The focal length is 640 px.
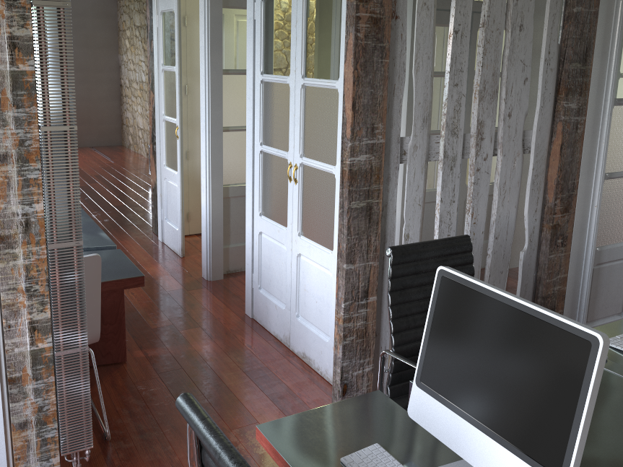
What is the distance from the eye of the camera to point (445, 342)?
164cm

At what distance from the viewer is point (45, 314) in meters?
2.23

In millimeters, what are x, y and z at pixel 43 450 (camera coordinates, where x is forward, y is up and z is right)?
(2354, -785, -970)

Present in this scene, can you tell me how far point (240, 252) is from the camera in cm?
517

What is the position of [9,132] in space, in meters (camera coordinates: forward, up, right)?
(2.02, 0.32, -0.97)

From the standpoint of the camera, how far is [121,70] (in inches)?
444

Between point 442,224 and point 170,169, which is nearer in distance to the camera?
point 442,224

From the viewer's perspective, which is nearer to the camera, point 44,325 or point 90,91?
point 44,325

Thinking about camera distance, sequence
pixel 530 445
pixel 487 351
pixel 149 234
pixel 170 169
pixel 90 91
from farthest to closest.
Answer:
1. pixel 90 91
2. pixel 149 234
3. pixel 170 169
4. pixel 487 351
5. pixel 530 445

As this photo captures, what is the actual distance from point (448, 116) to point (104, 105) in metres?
9.79

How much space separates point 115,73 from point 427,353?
10931 mm

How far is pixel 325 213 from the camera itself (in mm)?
3385

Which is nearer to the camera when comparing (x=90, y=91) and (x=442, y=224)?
(x=442, y=224)

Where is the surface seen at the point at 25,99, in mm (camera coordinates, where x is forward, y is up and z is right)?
(2017, 429, -920)

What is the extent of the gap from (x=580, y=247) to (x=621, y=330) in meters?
1.10

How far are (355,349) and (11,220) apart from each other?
60.0 inches

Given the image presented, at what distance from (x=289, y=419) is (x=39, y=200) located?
1094 millimetres

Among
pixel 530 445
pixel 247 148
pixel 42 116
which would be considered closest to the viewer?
pixel 530 445

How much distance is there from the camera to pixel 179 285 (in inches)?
192

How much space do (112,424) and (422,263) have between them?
1.68 meters

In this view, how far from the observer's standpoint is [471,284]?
1.57 m

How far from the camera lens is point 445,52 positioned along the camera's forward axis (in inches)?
227

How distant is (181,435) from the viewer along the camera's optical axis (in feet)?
9.92
